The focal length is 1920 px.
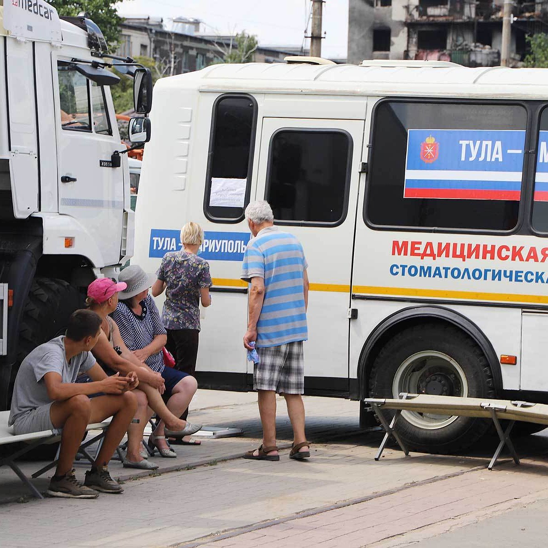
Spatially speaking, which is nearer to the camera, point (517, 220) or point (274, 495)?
point (274, 495)

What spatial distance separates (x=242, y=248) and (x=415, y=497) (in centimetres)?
451

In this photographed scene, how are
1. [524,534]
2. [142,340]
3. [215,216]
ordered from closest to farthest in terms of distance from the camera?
[524,534]
[142,340]
[215,216]

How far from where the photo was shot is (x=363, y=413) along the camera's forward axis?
1634 cm

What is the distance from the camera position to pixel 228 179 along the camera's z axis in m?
16.6

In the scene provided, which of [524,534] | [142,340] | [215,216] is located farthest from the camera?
[215,216]

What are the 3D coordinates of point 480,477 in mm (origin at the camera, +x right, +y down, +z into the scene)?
(1496, 1477, 13920)

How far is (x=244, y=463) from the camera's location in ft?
47.4

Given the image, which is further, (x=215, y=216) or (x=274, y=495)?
(x=215, y=216)

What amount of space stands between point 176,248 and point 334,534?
21.5ft

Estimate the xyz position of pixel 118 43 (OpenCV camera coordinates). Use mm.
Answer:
(-5410, -8040, 66926)

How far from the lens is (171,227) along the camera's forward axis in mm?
16774

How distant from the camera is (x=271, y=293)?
14566 mm

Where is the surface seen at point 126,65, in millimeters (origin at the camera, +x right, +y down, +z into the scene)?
(-1190, -1684, 15494)

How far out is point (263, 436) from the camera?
15607 millimetres

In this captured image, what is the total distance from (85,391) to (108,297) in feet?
3.91

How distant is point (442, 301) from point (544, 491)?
9.04ft

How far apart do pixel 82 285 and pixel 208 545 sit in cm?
541

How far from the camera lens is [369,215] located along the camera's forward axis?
15860 millimetres

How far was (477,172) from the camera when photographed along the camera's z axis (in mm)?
15480

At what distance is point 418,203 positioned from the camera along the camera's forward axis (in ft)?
51.6

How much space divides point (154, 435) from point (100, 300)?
2340 millimetres

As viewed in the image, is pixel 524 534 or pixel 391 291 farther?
pixel 391 291
